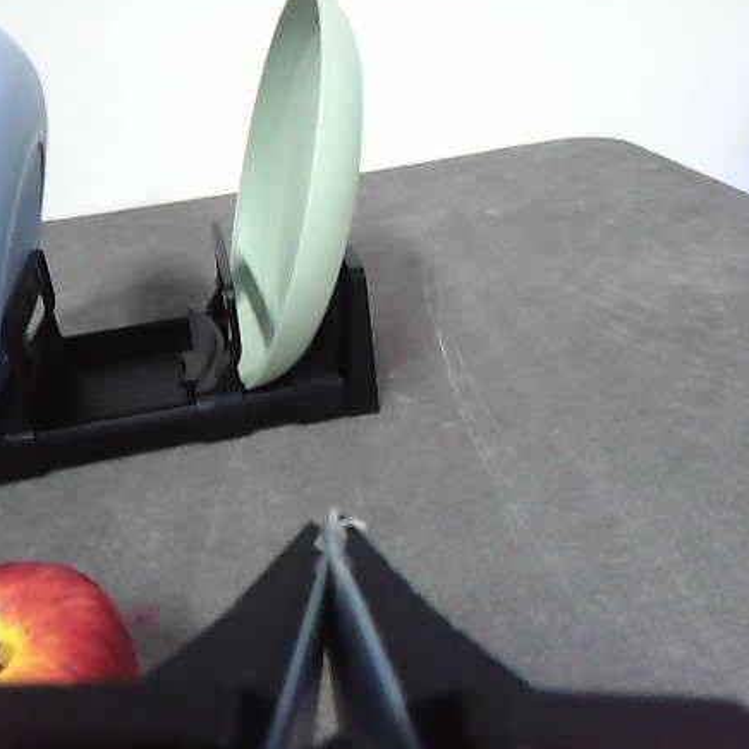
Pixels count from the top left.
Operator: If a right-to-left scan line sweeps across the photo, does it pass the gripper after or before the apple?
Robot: before
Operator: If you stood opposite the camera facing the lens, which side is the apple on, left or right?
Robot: right
